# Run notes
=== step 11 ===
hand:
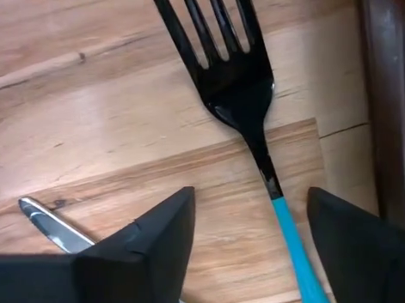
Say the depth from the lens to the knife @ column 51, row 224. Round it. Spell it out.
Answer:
twelve centimetres
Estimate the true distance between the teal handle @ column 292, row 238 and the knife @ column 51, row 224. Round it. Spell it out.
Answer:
ten centimetres
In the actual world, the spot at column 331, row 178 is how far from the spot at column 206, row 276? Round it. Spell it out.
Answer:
seven centimetres
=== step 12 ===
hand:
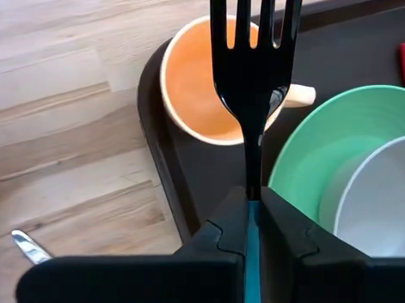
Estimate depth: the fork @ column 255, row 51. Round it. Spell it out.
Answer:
nine centimetres
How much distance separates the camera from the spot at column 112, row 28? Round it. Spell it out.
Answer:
twenty-six centimetres
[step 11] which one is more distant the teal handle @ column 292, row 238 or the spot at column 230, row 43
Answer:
the teal handle @ column 292, row 238
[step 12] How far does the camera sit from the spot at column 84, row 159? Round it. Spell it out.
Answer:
twenty-seven centimetres
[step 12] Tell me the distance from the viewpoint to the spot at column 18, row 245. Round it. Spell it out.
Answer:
twenty-seven centimetres
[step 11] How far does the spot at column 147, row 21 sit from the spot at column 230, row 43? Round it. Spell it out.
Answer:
three centimetres
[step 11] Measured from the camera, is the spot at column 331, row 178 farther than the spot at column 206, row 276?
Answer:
no
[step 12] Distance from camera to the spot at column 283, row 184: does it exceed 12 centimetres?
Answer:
yes
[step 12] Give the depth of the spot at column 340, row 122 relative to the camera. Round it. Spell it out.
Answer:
twenty-eight centimetres
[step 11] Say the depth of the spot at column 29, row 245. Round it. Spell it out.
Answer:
thirteen centimetres
